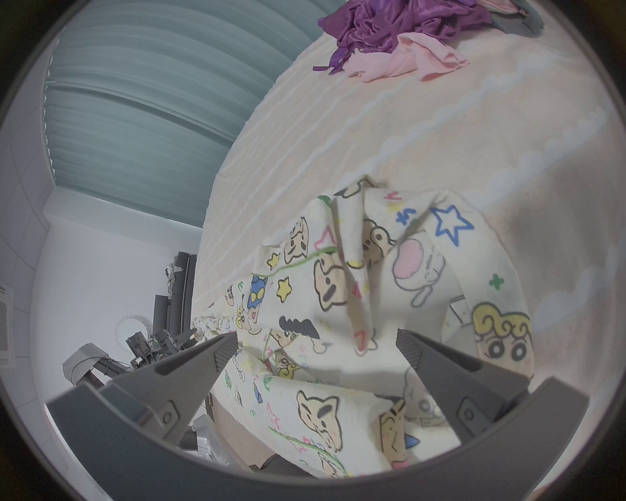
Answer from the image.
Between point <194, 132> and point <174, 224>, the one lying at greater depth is point <174, 224>.
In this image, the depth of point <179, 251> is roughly 198.8 centimeters.
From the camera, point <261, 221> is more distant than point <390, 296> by 17.1 centimeters.
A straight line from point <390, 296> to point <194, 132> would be 180.7 centimeters long.
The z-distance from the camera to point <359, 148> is 15.1 centimeters.
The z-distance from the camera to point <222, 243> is 46.4 centimeters.
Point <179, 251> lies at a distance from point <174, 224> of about 40.8 centimeters.
